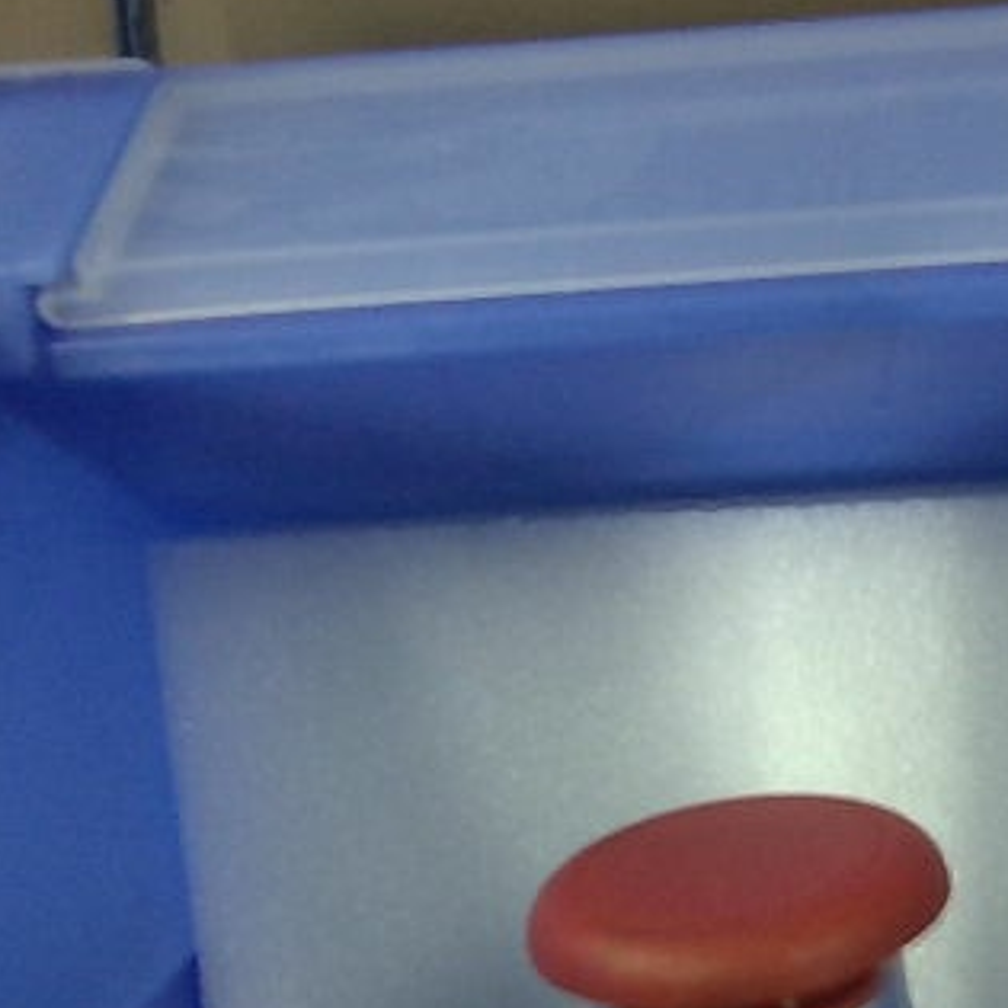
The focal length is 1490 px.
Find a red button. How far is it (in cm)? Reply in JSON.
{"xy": [731, 913], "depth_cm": 14.1}
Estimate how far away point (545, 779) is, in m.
0.18
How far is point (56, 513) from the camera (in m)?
0.16
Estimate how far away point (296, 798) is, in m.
0.18
